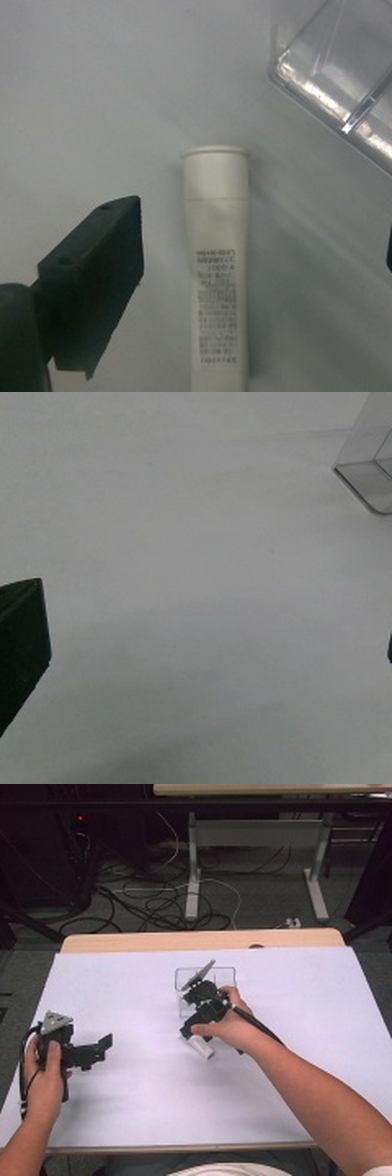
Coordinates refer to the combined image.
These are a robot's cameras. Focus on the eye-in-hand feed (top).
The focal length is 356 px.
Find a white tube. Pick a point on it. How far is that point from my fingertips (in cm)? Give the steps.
Where the fingertips would meet: pixel (261, 216), depth ≈ 11.2 cm
White tube: pixel (217, 270), depth ≈ 12.0 cm
Forward = object depth − fingertip depth = 12.0 − 11.2 = 0.8 cm
Right of the fingertips ≈ -1.4 cm
Down from the fingertips ≈ 1.9 cm
Straight-line distance = √(forward² + right² + down²) = √(0.8² + (-1.4)² + 1.9²) = 2.5 cm
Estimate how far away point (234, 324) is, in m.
0.12
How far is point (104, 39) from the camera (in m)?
0.16
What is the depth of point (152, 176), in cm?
15.2
